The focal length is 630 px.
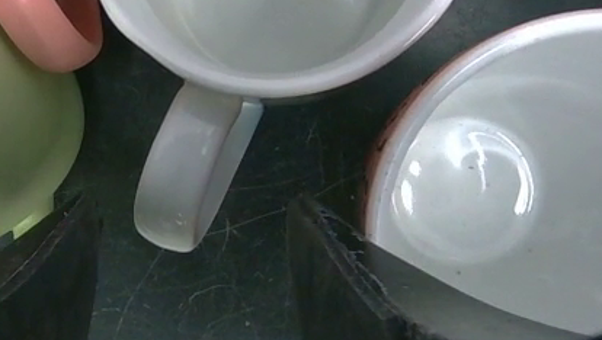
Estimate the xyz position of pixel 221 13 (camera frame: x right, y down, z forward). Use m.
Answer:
(-0.027, -0.054, 0.212)

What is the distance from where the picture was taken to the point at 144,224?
14.6 centimetres

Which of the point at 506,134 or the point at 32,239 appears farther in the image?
the point at 506,134

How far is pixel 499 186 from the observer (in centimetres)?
21.6

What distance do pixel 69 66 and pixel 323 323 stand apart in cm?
8.3

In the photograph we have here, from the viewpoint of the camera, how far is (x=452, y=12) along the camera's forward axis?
218 mm

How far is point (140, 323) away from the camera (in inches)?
8.75

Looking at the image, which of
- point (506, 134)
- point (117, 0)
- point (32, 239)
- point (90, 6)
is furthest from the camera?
point (506, 134)

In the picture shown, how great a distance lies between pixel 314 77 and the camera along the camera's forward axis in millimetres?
130

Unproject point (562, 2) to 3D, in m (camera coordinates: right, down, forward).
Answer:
(0.084, -0.055, 0.219)

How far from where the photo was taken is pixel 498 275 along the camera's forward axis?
0.699 ft

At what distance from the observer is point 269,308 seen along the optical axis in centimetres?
22.3

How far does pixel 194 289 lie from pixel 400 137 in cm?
12.8

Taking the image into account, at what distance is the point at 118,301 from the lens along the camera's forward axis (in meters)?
0.222

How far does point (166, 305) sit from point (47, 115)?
0.308 ft

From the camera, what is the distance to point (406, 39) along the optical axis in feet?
0.427

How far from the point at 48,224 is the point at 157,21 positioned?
2.33 inches

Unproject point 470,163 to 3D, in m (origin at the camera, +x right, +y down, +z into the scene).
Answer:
(0.053, -0.002, 0.215)

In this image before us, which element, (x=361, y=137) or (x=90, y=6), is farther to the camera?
(x=361, y=137)

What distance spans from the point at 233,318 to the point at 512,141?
10.9 cm

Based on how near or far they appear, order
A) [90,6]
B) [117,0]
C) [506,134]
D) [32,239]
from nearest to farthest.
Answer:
[32,239]
[117,0]
[90,6]
[506,134]

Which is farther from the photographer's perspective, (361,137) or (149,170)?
(361,137)

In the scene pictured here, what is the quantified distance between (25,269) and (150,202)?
52mm
